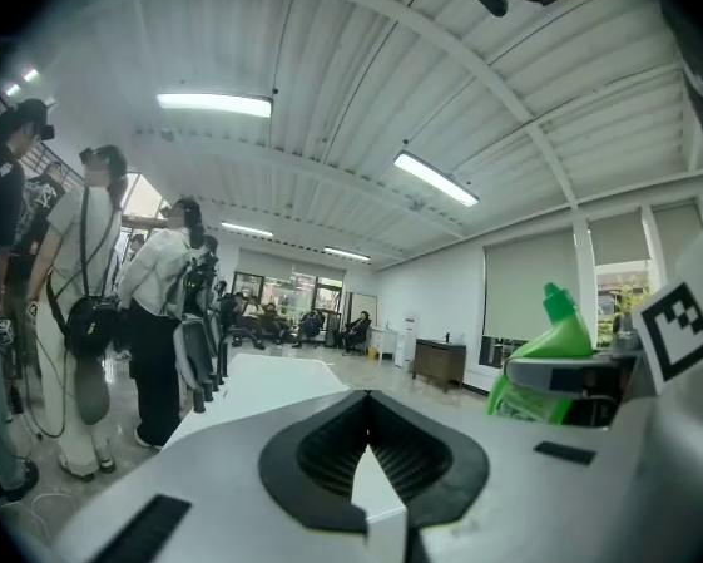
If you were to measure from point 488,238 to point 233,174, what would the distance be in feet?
14.768

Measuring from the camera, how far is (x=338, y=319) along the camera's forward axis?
5365mm

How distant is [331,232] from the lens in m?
4.426

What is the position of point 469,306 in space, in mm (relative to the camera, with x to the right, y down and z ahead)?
(2152, 438, 3077)

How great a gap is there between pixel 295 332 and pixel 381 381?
9.504 feet

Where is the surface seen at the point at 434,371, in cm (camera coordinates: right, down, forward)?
(139.4, 152.5, 282.0)

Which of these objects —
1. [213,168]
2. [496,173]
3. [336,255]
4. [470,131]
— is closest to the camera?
[470,131]

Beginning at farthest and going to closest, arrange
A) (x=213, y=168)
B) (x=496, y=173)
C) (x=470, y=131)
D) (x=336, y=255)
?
1. (x=336, y=255)
2. (x=213, y=168)
3. (x=496, y=173)
4. (x=470, y=131)

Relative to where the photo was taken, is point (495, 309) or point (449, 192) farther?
point (495, 309)

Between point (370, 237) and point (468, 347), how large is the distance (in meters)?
3.221

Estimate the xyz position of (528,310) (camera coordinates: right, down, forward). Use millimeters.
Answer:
(2638, 392, 2152)

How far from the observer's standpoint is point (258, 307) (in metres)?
4.758

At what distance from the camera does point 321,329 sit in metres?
5.276

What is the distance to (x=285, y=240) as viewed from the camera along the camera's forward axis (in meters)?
4.982

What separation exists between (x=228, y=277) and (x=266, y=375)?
181.82 inches

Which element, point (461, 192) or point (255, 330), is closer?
point (461, 192)

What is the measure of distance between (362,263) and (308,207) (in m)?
2.564

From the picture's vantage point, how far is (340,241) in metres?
4.498

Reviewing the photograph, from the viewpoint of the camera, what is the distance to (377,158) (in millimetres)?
2129

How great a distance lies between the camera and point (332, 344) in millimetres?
5341

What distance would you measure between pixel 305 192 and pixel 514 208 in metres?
3.405

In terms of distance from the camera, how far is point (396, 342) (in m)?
4.773

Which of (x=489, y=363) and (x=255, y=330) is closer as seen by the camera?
(x=489, y=363)
